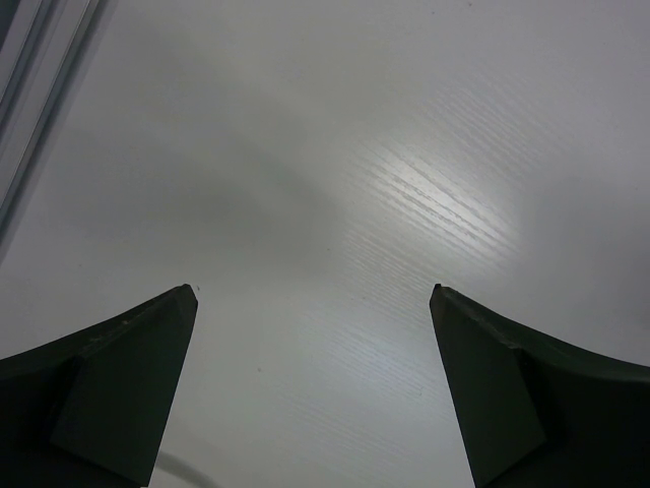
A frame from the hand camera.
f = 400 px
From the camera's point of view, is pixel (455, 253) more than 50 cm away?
No.
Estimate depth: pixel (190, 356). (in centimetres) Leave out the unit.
26.0
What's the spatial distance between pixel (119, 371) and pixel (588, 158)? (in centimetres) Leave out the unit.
27.0
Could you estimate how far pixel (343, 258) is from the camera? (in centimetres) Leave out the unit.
24.9
